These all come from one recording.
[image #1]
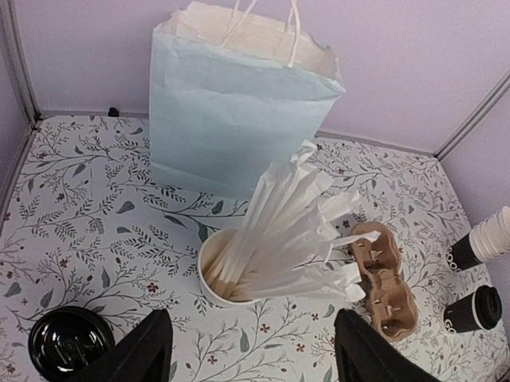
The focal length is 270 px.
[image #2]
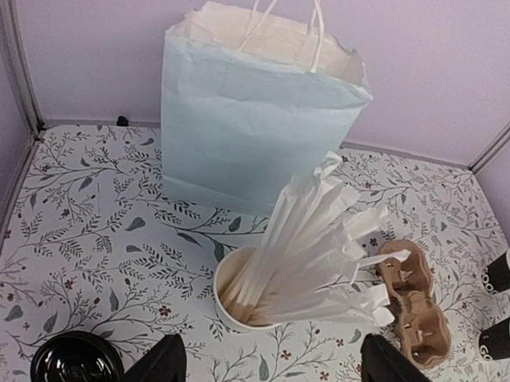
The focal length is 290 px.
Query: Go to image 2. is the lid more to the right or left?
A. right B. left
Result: B
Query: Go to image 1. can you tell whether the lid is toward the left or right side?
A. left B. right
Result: A
